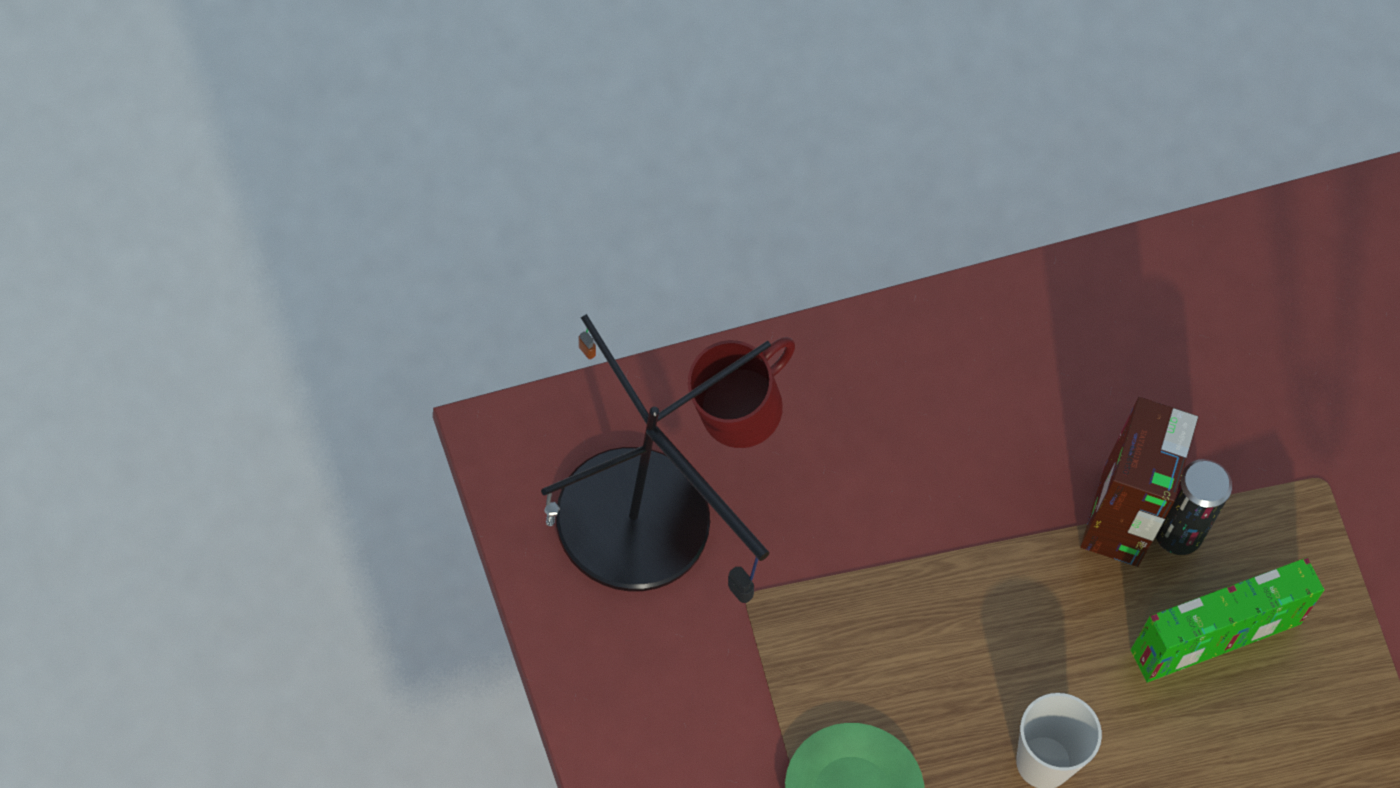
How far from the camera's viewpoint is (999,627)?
353.6 cm

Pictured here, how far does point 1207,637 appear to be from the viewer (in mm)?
3464

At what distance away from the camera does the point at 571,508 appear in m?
3.535

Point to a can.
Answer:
(1195, 507)

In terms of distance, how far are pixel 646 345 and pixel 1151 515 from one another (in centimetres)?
130.4

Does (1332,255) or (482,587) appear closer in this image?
(1332,255)

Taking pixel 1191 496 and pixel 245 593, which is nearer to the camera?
pixel 1191 496

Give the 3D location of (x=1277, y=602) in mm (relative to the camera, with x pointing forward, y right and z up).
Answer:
(3473, 582, -210)

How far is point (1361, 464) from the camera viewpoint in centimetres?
366.1

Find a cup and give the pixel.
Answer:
(1056, 739)

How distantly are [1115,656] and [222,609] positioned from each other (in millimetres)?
1369

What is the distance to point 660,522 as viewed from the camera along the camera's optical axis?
353.8cm

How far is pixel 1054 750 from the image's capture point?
3.480 meters

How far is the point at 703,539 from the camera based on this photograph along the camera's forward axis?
3534 mm

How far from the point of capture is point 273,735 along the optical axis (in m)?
4.358

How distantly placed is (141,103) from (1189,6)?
1501 mm

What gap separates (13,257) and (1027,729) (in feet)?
5.855

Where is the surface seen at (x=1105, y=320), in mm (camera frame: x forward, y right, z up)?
(3706, 436, 79)

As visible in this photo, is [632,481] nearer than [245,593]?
Yes
